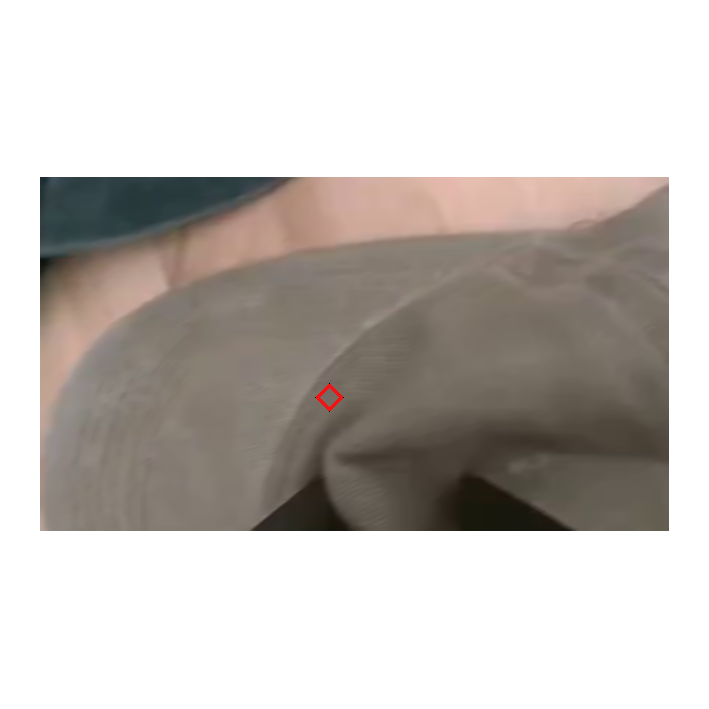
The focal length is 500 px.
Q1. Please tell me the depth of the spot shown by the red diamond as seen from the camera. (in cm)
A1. About 11.9 centimetres from the camera.

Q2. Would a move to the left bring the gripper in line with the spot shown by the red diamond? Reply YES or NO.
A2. YES.

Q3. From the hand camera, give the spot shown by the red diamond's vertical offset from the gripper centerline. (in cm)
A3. A correction of 1.7 centimetres up.

